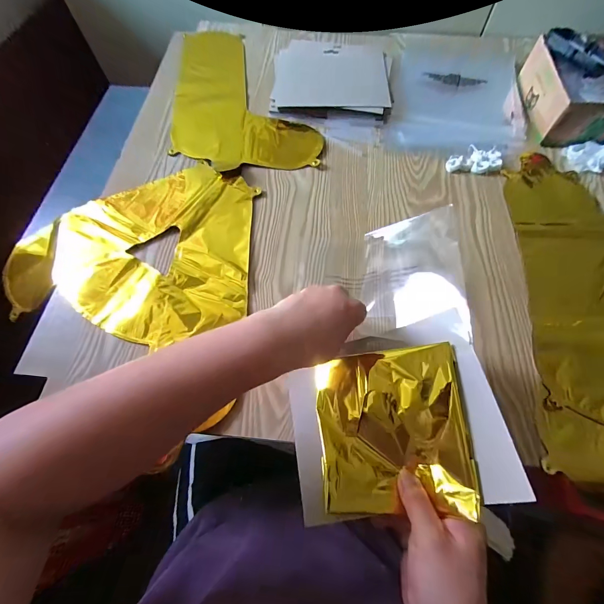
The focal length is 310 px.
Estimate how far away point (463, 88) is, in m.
0.55
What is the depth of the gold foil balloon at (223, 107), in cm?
55.9
